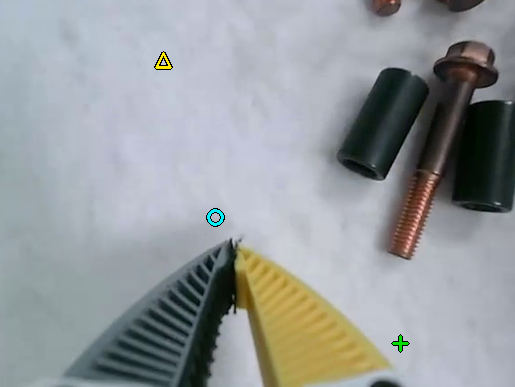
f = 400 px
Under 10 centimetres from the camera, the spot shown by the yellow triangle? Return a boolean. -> false
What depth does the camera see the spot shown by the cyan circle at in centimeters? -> roughly 14.6 centimetres
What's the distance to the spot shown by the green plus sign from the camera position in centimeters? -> roughly 13.6 centimetres
